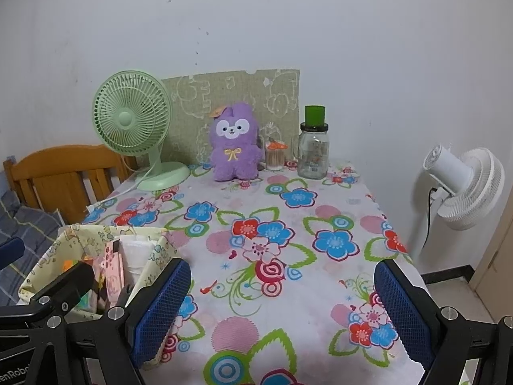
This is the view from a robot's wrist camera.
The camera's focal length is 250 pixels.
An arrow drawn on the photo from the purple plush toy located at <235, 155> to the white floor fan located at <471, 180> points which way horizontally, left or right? right
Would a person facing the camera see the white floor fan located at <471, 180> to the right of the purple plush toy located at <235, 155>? no
